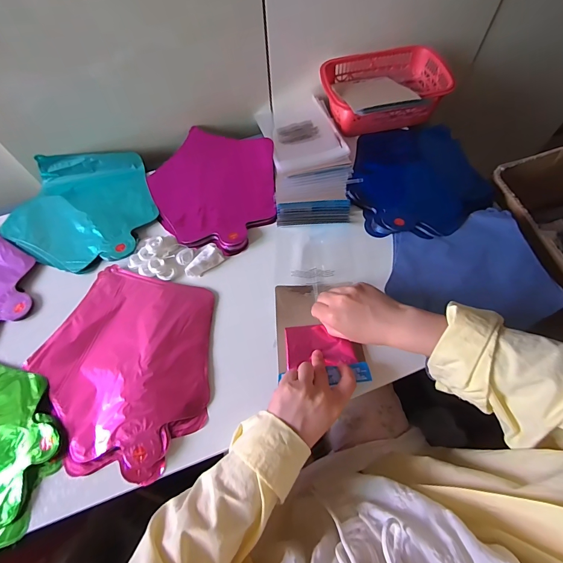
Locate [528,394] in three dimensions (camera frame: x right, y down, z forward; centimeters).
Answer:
(24.1, 11.0, 32.8)

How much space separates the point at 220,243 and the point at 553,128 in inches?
52.70

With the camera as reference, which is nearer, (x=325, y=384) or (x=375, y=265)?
(x=325, y=384)

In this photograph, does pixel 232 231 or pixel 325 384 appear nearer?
pixel 325 384

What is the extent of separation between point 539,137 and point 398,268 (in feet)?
3.83

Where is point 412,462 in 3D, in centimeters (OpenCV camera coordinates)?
(17.5, 24.0, 44.9)

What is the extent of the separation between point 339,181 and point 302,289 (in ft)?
0.69

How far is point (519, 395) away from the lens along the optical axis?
33.6cm

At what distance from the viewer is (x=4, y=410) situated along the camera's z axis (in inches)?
16.75

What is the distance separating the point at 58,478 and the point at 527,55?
148.0cm

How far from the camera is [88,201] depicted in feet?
1.93

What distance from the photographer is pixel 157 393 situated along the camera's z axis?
1.403 feet

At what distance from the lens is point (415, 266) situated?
508 millimetres

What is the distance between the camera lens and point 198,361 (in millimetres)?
451

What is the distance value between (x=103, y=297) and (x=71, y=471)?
225mm

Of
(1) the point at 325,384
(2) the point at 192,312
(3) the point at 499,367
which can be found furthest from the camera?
(2) the point at 192,312

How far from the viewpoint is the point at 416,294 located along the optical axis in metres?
0.48

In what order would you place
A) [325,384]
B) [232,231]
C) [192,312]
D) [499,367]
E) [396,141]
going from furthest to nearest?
[396,141]
[232,231]
[192,312]
[325,384]
[499,367]

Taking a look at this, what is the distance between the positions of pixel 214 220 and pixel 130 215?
0.465 ft

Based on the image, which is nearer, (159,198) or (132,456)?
(132,456)

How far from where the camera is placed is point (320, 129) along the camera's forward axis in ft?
2.06

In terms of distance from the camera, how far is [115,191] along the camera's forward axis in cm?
59.0

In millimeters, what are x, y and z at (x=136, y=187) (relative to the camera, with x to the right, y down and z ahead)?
(-254, -164, 592)
